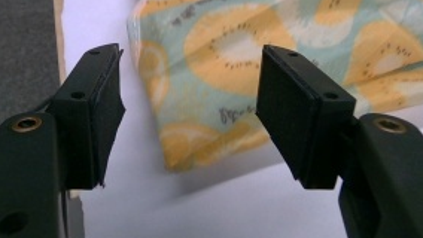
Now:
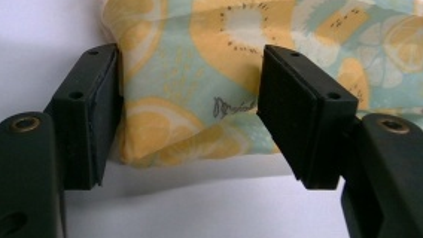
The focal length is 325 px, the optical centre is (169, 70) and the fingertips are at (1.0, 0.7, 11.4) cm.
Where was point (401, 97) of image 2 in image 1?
out of view
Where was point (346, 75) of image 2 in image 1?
[367, 41]
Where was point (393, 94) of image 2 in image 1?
out of view
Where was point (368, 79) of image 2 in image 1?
[410, 31]
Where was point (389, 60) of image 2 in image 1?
out of view
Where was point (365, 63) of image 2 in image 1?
[397, 17]
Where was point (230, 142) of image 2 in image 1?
[258, 133]
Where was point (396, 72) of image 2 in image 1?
out of view
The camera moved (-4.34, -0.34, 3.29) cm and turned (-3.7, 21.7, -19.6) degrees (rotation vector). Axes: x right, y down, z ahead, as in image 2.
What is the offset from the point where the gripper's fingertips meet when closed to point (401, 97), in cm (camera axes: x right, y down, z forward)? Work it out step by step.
Match in image 1: out of view, so can't triangulate
Depth by eye ≈ 16.7 cm
Right of the camera ≈ 12.1 cm
Down from the camera ≈ 1.4 cm
Offset = (right, down, depth) − fingertips = (12.1, 1.4, 16.7) − (1.0, 0.7, 11.4) = (11.1, 0.7, 5.3) cm
Between the fingers? no
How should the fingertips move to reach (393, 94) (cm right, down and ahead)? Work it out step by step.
Match in image 1: out of view, so can't triangulate
Depth by eye ≈ 16.6 cm
Right of the camera ≈ 11.6 cm
Down from the camera ≈ 1.2 cm
Offset = (right, down, depth) − fingertips = (11.6, 1.2, 16.6) − (1.0, 0.7, 11.4) = (10.6, 0.5, 5.2) cm
Between the fingers? no
